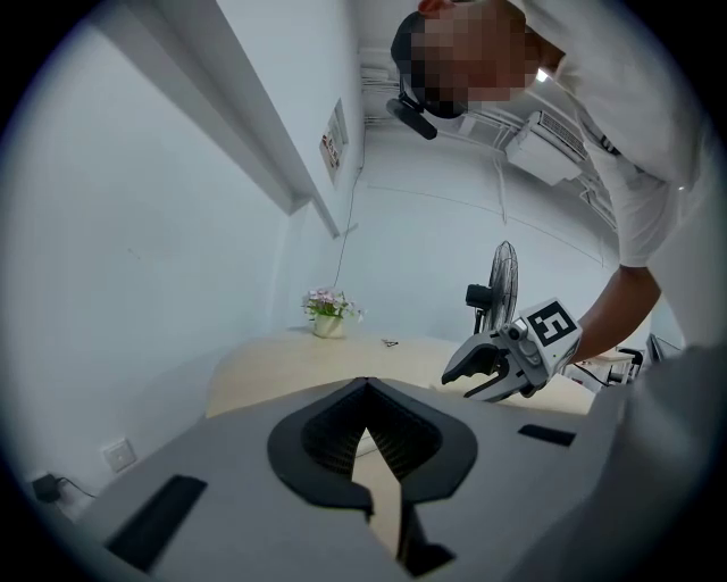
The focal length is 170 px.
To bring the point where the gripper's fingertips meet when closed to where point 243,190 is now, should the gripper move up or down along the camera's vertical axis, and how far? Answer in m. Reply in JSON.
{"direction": "up", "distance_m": 0.477}

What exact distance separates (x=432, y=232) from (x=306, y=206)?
1301 mm

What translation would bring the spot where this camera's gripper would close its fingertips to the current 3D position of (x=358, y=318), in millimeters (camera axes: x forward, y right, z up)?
(479, -27, -45)

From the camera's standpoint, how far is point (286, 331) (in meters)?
0.58

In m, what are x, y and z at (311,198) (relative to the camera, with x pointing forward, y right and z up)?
(0.987, -0.330, 0.587)

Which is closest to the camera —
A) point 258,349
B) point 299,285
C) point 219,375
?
point 219,375

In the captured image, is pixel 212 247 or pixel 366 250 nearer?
pixel 212 247

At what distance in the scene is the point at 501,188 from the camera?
1.65 m

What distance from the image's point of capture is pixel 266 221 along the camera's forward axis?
2.562ft

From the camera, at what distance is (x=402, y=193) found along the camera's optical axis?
173.0cm

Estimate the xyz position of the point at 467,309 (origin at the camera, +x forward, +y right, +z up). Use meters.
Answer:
(1.628, 1.084, -0.200)

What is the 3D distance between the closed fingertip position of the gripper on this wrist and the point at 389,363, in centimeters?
33.7

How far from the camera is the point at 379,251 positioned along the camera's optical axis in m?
1.71

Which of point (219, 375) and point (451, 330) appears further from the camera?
point (451, 330)

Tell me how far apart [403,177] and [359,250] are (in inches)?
40.37

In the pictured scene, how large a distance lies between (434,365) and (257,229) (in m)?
0.92

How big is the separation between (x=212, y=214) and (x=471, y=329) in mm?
2148

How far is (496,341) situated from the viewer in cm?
21.2

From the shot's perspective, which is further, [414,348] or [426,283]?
[426,283]

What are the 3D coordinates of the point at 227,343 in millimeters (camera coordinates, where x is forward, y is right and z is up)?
(623, -601, -236)

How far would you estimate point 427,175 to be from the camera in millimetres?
1725

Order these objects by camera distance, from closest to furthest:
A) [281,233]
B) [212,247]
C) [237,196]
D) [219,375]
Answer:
[219,375] → [212,247] → [237,196] → [281,233]

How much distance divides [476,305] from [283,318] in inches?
50.70

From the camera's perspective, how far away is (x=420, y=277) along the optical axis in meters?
1.67

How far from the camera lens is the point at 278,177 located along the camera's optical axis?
77.9cm

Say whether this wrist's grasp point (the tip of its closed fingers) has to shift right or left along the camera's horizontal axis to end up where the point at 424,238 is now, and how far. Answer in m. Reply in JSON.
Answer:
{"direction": "right", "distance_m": 0.623}

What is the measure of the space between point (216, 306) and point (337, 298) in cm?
49.4
